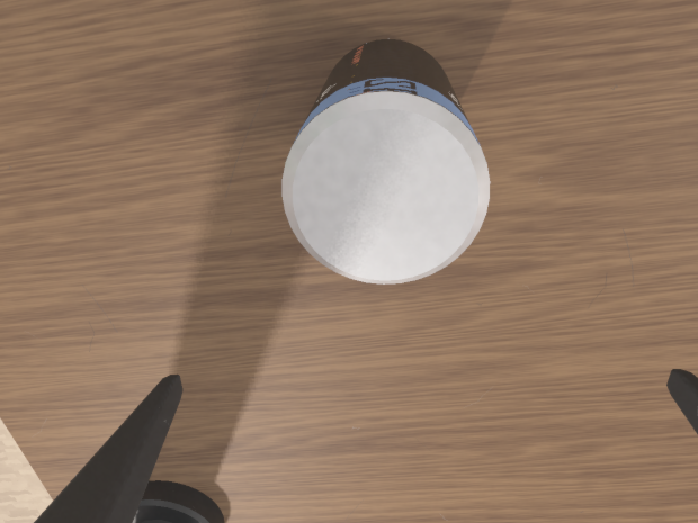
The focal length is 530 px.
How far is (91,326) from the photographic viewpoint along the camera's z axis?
0.357m

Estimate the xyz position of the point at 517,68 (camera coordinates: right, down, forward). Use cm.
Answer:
(8.3, -9.5, 25.6)

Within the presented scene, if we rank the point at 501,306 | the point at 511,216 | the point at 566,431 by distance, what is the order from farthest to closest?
the point at 566,431
the point at 501,306
the point at 511,216

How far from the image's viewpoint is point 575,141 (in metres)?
0.272

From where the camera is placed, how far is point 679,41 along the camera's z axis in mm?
244

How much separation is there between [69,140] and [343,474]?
30.1 cm

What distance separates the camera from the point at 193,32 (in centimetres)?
25.8

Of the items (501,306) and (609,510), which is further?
(609,510)

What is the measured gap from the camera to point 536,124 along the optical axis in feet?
0.882

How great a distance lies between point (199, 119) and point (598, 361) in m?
0.285

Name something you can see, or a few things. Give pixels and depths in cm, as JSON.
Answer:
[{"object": "can", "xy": [386, 169], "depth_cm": 15.9}]

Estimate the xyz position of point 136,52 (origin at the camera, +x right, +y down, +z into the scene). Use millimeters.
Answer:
(-107, -105, 265)

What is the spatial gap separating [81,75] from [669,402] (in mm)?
410

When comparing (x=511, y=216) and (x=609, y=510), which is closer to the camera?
(x=511, y=216)

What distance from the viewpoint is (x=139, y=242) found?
12.64 inches

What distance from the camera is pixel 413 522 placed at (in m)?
0.437

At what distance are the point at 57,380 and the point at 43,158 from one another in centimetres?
17.1

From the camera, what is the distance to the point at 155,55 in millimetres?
265
